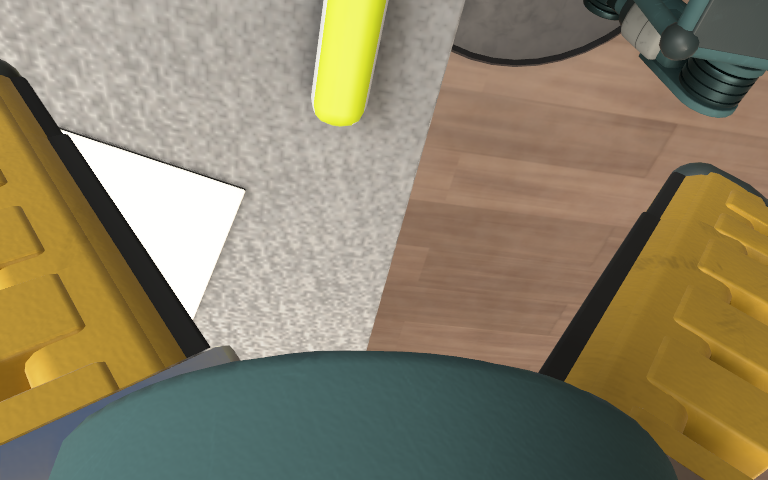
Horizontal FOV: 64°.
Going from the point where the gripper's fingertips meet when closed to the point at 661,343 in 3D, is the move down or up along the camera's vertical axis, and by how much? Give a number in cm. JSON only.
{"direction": "down", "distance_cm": 2.5}

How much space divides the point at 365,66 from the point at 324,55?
19 mm

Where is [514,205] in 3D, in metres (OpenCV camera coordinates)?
(0.289, -0.076, 1.354)

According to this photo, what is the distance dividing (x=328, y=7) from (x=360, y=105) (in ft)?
0.162

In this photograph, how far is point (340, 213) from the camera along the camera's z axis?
1.221ft

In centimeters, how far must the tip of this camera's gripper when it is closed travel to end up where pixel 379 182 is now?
23.9

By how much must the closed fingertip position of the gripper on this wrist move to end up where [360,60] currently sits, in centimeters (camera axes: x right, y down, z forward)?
(-0.6, -7.0, 15.9)

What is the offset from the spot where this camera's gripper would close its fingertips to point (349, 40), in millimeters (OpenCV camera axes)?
(-11, -76, 151)

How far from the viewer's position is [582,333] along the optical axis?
8.0 cm

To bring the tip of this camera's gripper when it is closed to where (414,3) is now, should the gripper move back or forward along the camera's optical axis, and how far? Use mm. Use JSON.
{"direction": "forward", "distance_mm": 165}

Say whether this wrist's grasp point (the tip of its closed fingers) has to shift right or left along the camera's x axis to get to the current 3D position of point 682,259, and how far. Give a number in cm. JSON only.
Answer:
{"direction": "right", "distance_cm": 4.9}

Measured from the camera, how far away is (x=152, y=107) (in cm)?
31.8

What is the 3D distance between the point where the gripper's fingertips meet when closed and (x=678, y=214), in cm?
5.6

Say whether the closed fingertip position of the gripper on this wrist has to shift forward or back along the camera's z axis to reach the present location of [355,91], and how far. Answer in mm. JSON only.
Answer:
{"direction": "forward", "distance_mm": 170}

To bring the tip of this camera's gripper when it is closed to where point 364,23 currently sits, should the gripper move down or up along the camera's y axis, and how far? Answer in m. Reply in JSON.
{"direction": "up", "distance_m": 0.082}

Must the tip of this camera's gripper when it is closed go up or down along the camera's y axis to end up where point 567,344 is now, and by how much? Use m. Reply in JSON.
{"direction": "down", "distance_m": 0.025}

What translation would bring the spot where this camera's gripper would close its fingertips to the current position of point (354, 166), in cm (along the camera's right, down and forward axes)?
(-1.2, -3.0, 23.0)

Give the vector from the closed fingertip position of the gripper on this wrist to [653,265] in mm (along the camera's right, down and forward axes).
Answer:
(44, 15, -28)

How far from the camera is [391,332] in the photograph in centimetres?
166.3

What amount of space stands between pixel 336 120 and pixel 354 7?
0.057m
